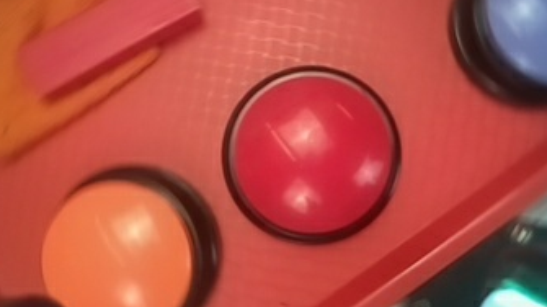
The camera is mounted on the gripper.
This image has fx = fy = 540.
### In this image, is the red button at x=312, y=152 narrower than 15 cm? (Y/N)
Y

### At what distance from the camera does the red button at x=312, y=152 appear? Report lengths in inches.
Its depth is about 10 in.

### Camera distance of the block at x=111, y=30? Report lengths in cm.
About 27 cm.

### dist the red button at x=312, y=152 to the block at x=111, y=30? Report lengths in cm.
That's roughly 12 cm.

